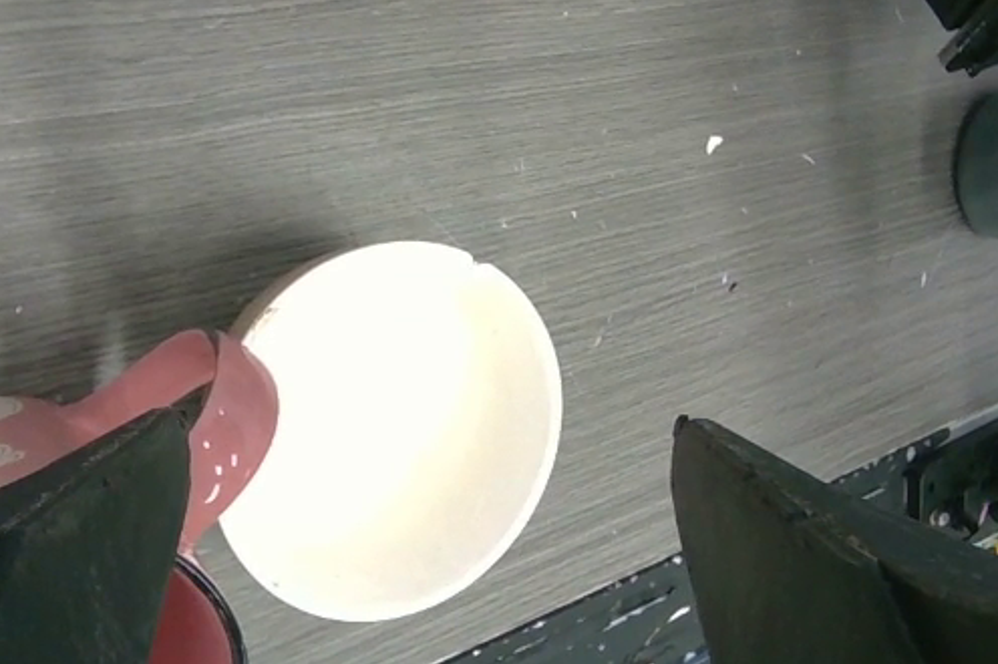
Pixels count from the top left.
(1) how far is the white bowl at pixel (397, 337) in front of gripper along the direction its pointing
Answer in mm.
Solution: 105
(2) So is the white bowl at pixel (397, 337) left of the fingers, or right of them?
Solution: left
